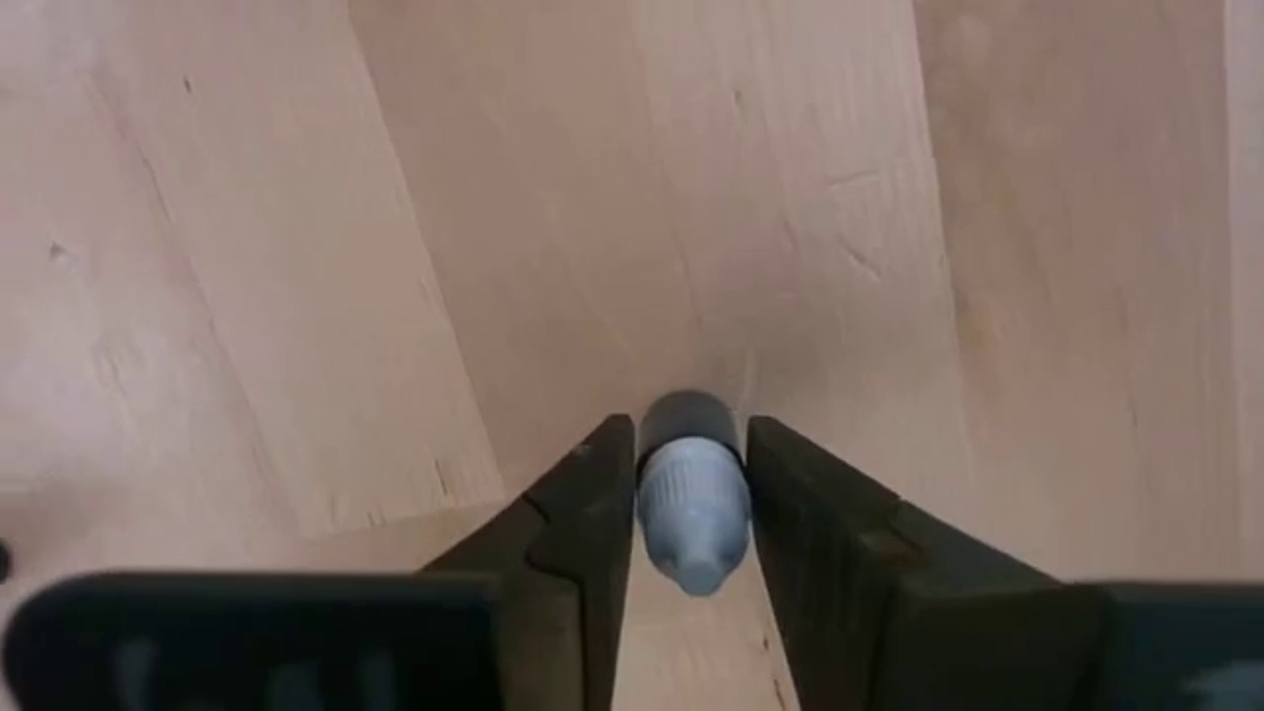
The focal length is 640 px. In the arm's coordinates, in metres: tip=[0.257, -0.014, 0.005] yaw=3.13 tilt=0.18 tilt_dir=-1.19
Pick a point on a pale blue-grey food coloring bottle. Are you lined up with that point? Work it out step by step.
Pale blue-grey food coloring bottle: pixel (690, 506)
Where the gripper would land: (692, 463)
Gap right in the image ~ -0.001 m
Gap up in the image ~ 0.000 m
Image right, in the arm's axes = (cos(yaw), sin(yaw)) = (cos(3.13), sin(3.13)) = (-1.000, 0.012)
Image up, in the arm's axes = (-sin(yaw), cos(yaw)) = (-0.012, -1.000)
Move = gap right * image right + gap up * image up = -0.001 * (-1.000, 0.012) + 0.000 * (-0.012, -1.000) = (0.001, 0.000) m
Target = tip + move = (0.257, -0.014) + (0.001, 0.000) = (0.258, -0.014) m
Distance to move = sqrt(0.001**2 + 0.000**2) = 0.001 m
Lined up (within 0.02 m)? 0.001 < 0.02, so yes
